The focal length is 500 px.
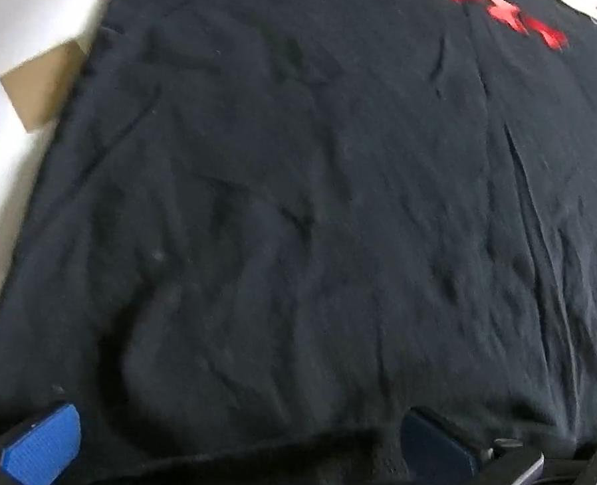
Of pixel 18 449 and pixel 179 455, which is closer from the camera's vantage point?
pixel 18 449

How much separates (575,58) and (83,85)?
1.173 ft

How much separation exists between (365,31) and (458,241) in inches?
5.23

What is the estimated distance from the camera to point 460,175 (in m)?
0.236

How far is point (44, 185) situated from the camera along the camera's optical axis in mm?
173

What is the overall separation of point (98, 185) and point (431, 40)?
8.37 inches

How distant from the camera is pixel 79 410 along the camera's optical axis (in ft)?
0.472

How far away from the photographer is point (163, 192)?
0.187 meters

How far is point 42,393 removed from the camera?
0.142m

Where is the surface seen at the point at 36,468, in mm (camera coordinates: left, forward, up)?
(61, 97, -53)

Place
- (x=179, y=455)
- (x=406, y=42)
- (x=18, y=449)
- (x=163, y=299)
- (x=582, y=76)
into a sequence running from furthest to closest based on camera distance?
(x=582, y=76), (x=406, y=42), (x=163, y=299), (x=179, y=455), (x=18, y=449)

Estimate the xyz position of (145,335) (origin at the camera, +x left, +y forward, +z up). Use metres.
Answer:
(0.051, 0.160, -0.031)

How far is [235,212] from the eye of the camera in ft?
0.628

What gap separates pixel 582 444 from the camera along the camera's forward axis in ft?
0.619

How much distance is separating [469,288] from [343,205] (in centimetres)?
6.5

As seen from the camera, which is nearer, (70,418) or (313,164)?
(70,418)

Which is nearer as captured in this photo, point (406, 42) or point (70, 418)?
point (70, 418)

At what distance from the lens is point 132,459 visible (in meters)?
0.141

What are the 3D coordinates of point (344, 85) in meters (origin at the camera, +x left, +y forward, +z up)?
(-0.024, 0.241, 0.078)

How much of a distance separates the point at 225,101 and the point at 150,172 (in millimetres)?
51

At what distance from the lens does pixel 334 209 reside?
8.07 inches

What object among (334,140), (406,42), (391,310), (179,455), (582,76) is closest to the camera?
(179,455)

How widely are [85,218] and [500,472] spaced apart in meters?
0.159
